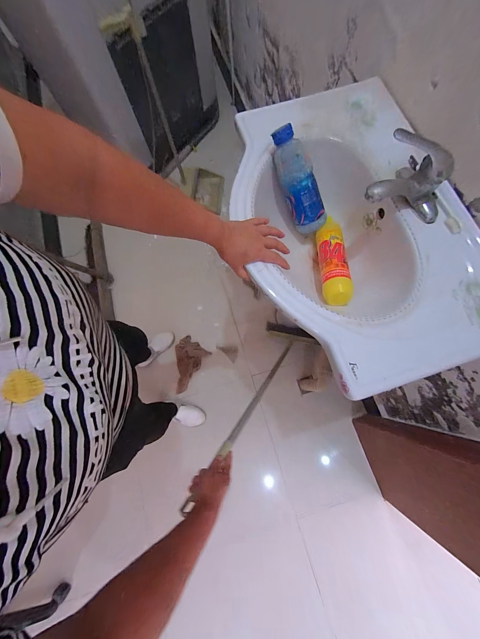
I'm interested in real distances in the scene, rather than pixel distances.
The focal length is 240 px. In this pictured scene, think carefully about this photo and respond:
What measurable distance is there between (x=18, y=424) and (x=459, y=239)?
26.47 inches

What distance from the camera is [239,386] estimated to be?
122.6 centimetres

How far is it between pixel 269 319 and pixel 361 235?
2.367 feet

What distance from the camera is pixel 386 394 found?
0.977 m

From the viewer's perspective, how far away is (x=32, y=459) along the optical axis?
0.166 metres

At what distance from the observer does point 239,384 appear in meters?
1.229

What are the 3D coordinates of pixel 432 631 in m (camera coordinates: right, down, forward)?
(0.617, 1.003, 0.773)

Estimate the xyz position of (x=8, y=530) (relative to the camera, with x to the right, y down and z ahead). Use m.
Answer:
(-0.137, 0.125, 0.142)

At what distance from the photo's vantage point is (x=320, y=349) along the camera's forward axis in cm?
118.2

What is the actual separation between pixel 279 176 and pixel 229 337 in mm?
898

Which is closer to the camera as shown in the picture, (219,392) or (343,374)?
(343,374)

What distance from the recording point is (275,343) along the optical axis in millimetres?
1213

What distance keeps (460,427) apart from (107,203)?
38.08 inches

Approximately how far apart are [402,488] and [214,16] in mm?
3072

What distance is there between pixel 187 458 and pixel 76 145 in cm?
112.7

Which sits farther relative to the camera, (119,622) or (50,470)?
(119,622)

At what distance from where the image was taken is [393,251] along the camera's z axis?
0.489 metres

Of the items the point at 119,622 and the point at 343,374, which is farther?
the point at 343,374

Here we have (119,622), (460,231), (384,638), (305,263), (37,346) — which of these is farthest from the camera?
(384,638)

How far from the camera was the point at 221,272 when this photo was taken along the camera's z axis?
1.337 m

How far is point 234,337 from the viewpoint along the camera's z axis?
1291 millimetres

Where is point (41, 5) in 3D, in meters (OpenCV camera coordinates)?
(-0.788, -1.249, 0.956)

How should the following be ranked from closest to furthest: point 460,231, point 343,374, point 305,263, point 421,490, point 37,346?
1. point 37,346
2. point 343,374
3. point 460,231
4. point 305,263
5. point 421,490
